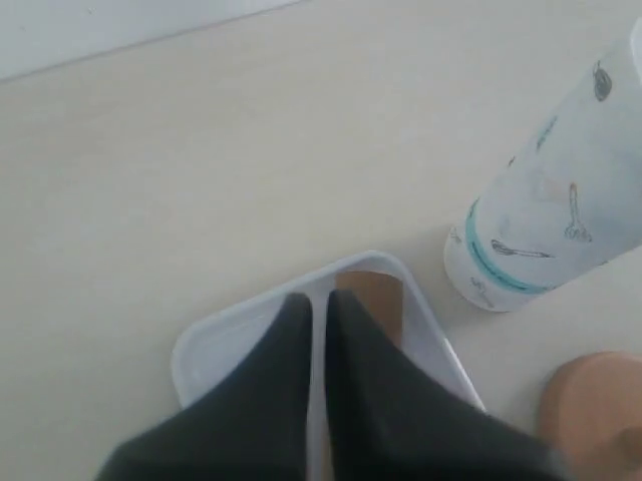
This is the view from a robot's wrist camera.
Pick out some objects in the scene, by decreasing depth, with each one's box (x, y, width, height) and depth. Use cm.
1. white plastic tray: [172, 252, 312, 229], 36.2 cm
2. brown object: [538, 353, 104, 128], 35.3 cm
3. brown object: [324, 272, 79, 209], 33.8 cm
4. paper towel roll: [444, 20, 198, 292], 23.8 cm

